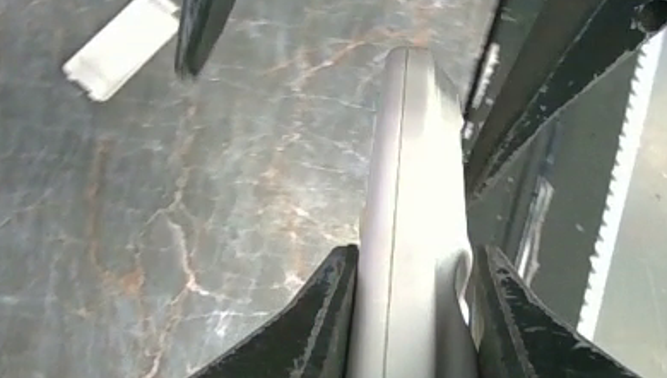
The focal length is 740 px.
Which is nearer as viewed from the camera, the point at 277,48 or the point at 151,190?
the point at 151,190

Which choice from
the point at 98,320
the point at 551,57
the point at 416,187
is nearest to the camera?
the point at 416,187

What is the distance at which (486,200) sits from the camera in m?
0.431

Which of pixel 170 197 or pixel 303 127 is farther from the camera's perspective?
pixel 303 127

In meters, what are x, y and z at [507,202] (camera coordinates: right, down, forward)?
(0.105, 0.008, 0.436)

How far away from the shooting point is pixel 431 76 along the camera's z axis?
7.14 inches

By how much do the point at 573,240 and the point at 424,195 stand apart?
13.41 inches

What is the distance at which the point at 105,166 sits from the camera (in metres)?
0.358

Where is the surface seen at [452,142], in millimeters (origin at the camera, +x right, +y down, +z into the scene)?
(26, -10, 159)

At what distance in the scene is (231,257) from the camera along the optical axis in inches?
14.75

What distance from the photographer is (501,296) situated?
0.353 ft

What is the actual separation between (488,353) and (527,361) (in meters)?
0.019

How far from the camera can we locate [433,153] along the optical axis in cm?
15.2

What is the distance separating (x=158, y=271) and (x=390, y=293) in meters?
0.258

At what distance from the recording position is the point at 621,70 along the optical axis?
48.7 centimetres

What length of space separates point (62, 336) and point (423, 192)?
25.1cm

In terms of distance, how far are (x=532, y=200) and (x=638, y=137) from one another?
0.106 metres

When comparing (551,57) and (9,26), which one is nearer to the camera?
(551,57)

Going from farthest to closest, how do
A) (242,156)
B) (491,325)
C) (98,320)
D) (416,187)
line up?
(242,156)
(98,320)
(416,187)
(491,325)

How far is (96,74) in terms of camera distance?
359 mm

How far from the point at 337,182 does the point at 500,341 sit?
1.014 feet

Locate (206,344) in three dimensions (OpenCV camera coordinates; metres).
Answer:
(-0.059, 0.074, 0.364)

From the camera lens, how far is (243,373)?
85 mm
